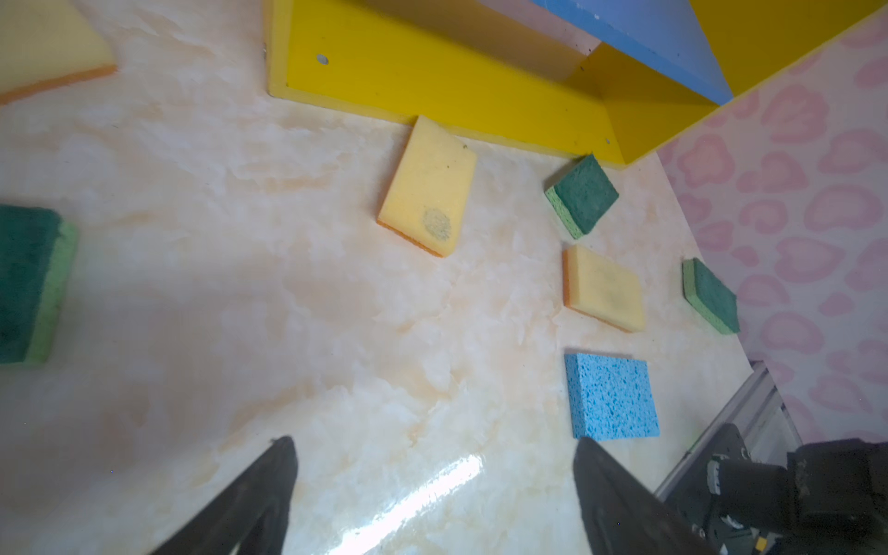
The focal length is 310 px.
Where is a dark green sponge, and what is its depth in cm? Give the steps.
Pixel: (581, 197)
Opposite edges: (567, 173), (598, 219)
Size in the image = √((598 − 567)² + (219 − 173)²) = 55 px
True size ≈ 6.8 cm
Depth = focal length × true size / size in the image = 310 × 6.8 / 55 = 38.3 cm
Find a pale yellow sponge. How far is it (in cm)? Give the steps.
Pixel: (423, 206)
Opposite edges: (396, 172), (466, 200)
Size in the image = √((466 − 396)² + (200 − 172)²) = 75 px
True size ≈ 7.0 cm
Depth = focal length × true size / size in the image = 310 × 7.0 / 75 = 28.9 cm
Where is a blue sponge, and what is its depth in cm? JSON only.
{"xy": [608, 384], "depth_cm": 32.4}
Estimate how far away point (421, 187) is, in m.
0.271
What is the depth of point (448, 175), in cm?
29.0
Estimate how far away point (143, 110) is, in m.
0.205
